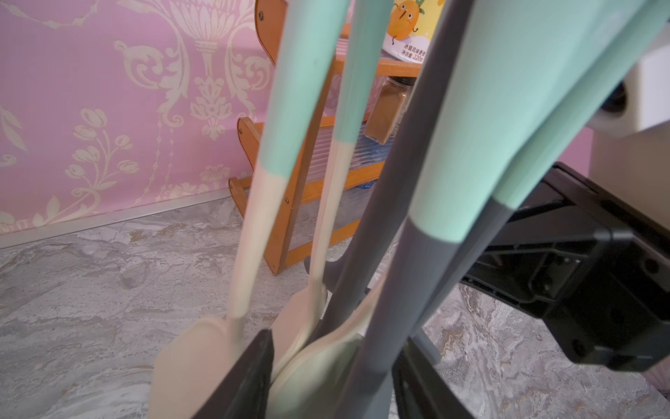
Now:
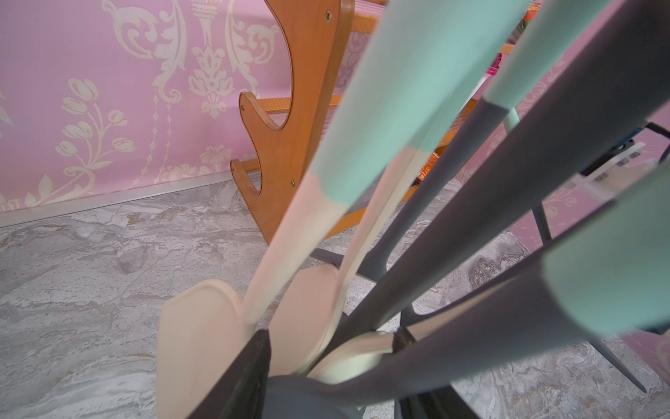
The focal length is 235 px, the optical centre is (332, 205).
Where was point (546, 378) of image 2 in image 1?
[534, 383]
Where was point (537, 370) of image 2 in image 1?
[526, 375]
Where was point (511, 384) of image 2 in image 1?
[501, 389]
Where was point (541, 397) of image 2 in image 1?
[530, 402]
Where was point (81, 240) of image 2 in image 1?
[86, 258]
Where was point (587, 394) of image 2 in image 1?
[575, 397]
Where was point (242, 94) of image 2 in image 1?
[240, 119]
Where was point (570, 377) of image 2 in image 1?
[558, 382]
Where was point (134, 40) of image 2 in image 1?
[142, 73]
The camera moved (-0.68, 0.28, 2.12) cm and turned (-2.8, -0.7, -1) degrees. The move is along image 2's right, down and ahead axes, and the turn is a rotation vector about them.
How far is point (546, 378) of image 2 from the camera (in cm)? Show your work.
Same point in image 1: (534, 383)
Lens distortion: small, but non-square pixels can throw off triangulation
Depth by eye ≈ 35.8 cm
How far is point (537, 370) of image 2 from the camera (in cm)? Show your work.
Same point in image 1: (526, 375)
Lens distortion: small, but non-square pixels can throw off triangulation
Depth by eye ≈ 36.2 cm
